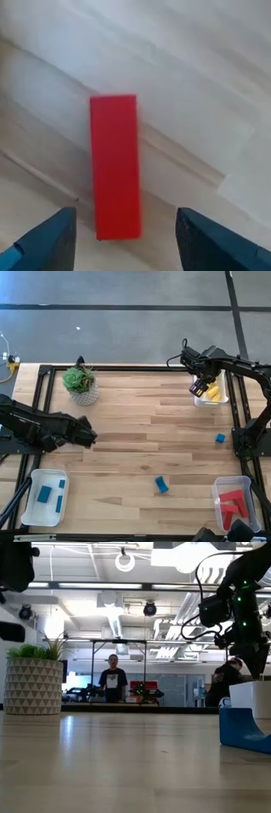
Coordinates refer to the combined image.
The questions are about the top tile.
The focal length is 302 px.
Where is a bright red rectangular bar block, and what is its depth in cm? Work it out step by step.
Pixel: (115, 167)
Edges: (112, 95), (119, 241)
Apparent size = √((119 − 112)² + (241 − 95)²) = 146 px
True size ≈ 7.6 cm
Distance = focal length × true size / apparent size = 302 × 7.6 / 146 = 15.7 cm
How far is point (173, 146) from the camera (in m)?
0.171
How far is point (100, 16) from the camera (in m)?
0.169
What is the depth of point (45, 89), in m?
0.171
